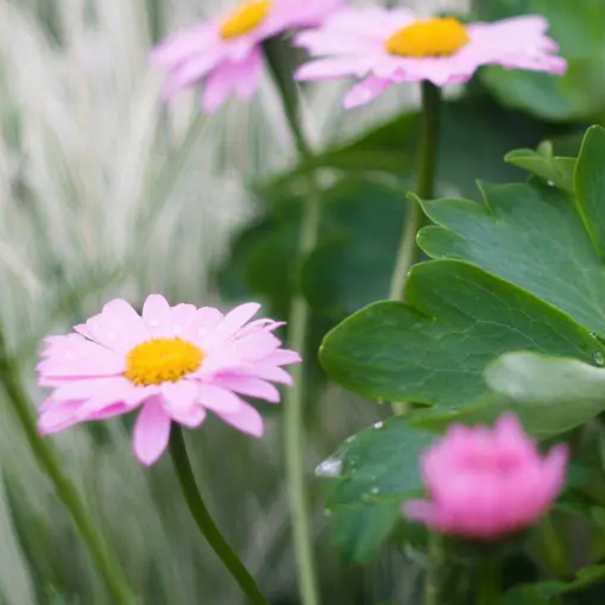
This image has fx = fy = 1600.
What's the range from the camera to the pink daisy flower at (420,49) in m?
0.393m
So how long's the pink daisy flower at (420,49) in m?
0.064m
